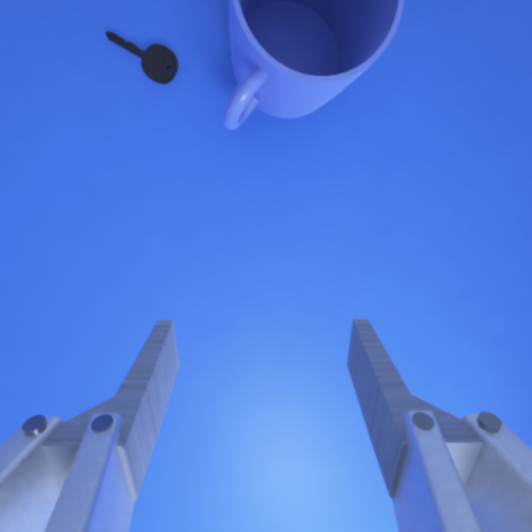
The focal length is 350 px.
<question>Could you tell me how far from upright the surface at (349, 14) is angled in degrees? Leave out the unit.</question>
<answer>3</answer>
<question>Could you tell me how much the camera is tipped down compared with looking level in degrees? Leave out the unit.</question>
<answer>78</answer>
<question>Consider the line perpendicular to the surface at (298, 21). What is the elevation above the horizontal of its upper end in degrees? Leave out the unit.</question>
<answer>90</answer>
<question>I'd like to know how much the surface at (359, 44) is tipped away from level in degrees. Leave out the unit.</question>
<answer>87</answer>
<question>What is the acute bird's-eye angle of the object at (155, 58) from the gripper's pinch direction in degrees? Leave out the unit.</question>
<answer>27</answer>
